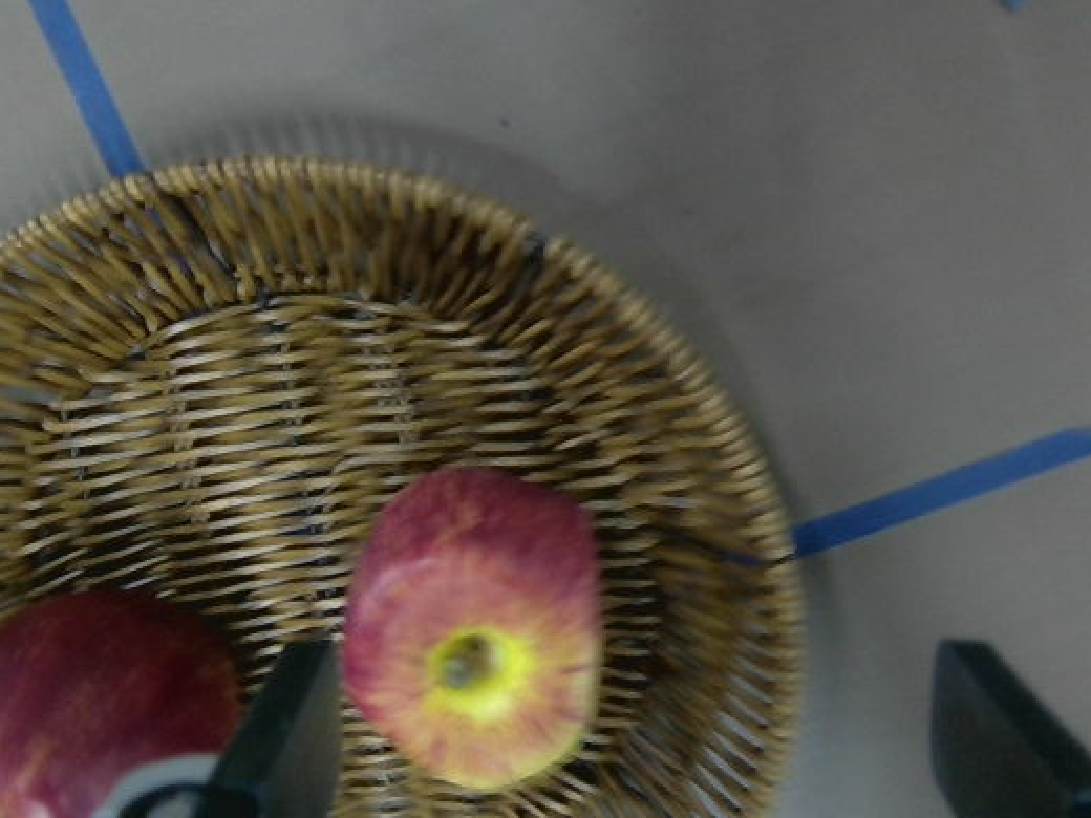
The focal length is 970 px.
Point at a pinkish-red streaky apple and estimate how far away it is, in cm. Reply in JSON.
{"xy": [475, 626], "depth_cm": 21.7}
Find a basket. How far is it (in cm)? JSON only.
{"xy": [173, 395], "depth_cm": 26.3}
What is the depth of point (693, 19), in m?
0.247
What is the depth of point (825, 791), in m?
0.282
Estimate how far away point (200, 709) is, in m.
0.232
